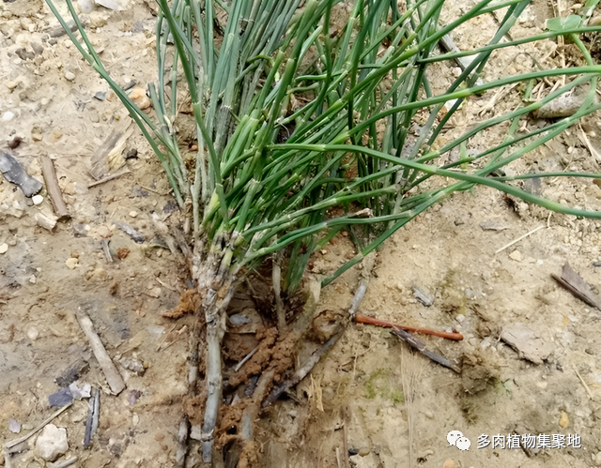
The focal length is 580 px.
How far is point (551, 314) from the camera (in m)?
0.405
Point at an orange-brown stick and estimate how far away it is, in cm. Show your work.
Pixel: (407, 328)
Edges: (355, 317), (462, 338)
Size in pixels = sqrt((462 - 355)^2 + (338 - 317)^2) = 109 px
Real size: about 7.5 cm
Depth = focal length * real size / size in pixels = 580 * 7.5 / 109 = 39.9 cm
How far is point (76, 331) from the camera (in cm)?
35.3
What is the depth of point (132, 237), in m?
0.387
